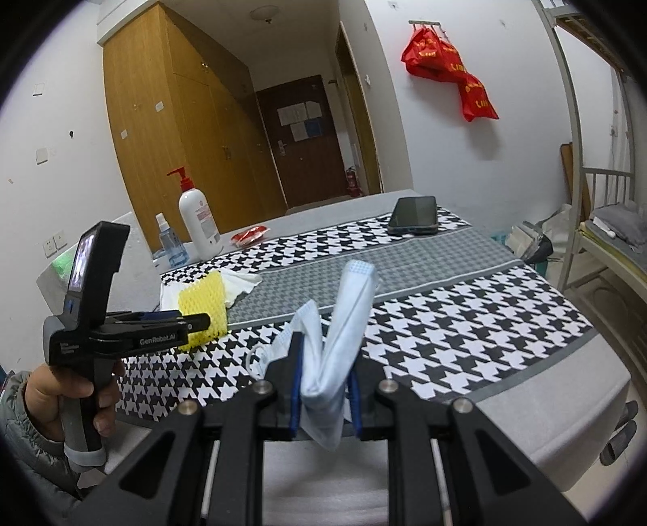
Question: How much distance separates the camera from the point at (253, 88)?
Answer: 2956mm

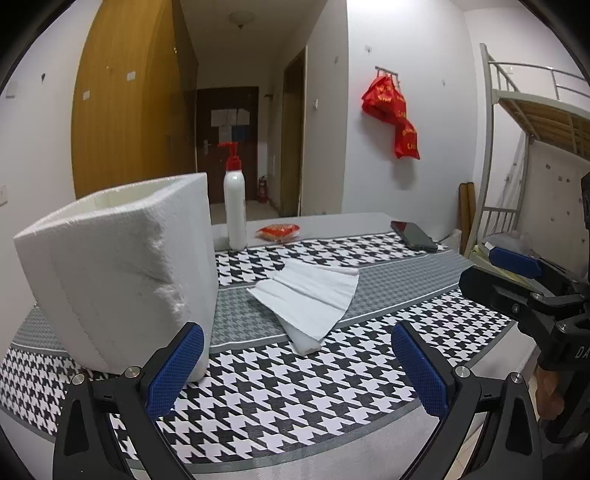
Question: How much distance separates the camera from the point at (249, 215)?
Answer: 3116mm

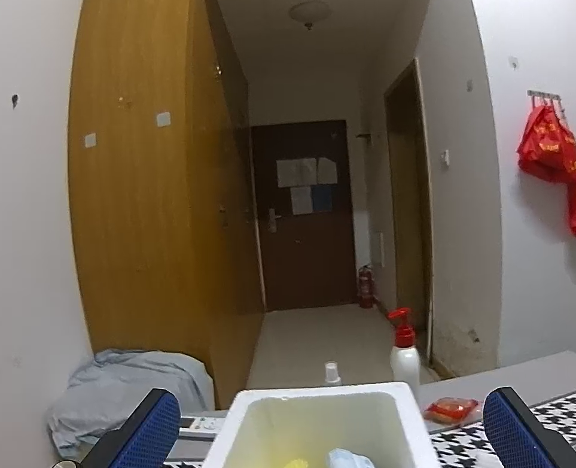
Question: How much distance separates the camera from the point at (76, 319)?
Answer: 1423mm

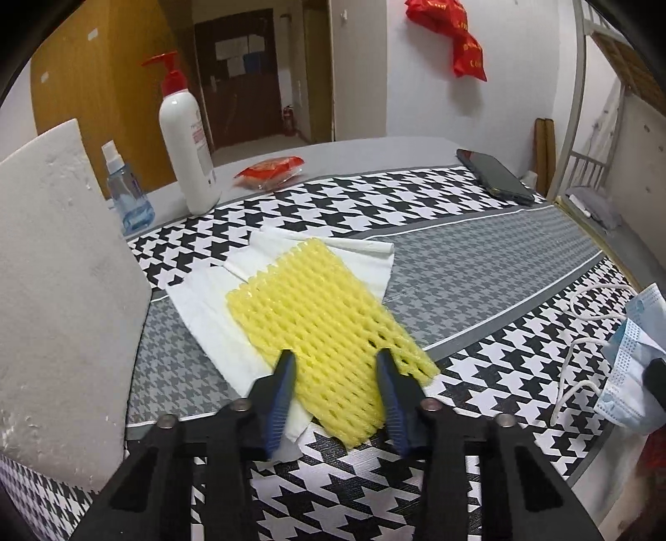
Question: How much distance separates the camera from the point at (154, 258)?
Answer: 214mm

